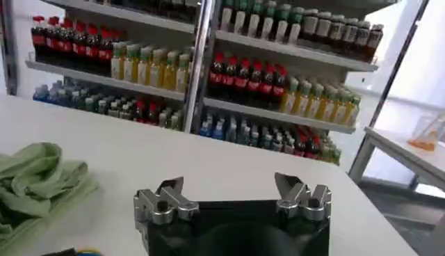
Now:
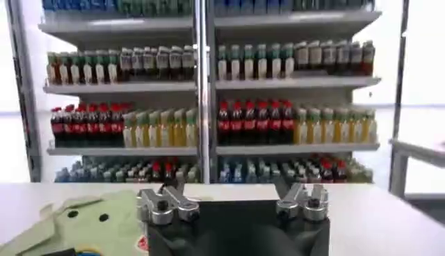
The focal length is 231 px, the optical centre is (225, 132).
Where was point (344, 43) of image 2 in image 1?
[355, 21]
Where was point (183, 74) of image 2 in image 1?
[184, 12]
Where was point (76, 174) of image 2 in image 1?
[56, 94]
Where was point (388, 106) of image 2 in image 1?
[375, 95]
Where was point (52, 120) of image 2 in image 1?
[33, 30]
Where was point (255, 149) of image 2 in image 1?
[241, 108]
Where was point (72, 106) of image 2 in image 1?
[57, 19]
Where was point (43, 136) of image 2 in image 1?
[21, 45]
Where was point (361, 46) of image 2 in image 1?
[370, 28]
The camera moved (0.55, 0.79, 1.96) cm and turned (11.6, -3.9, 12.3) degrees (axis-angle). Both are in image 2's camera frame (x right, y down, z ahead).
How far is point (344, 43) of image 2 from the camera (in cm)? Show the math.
In image 1: (355, 21)
Lens distortion: small
Without the rotation = (355, 21) rotated by (-11.6, 3.9, -12.3) degrees = (343, 46)
Shift in y = 46 − 43 = 3 px, too small to triangulate
Depth by eye ≈ 125.3 cm
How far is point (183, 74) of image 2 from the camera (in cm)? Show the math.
In image 1: (184, 12)
Lens distortion: small
Without the rotation = (184, 12) rotated by (-11.6, 3.9, -12.3) degrees = (185, 76)
Shift in x = 185 − 183 = 2 px, too small to triangulate
Depth by eye ≈ 132.1 cm
